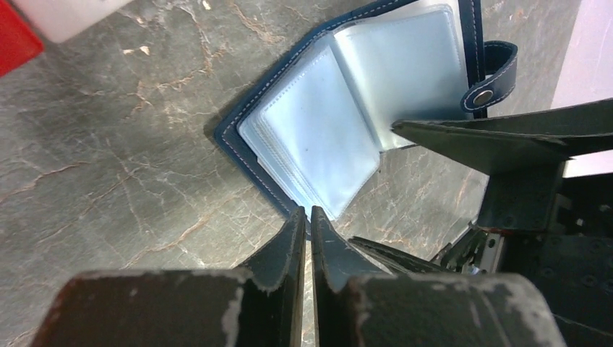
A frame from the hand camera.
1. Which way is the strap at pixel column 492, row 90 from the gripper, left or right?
right
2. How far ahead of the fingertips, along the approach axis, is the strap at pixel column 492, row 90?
50 millimeters
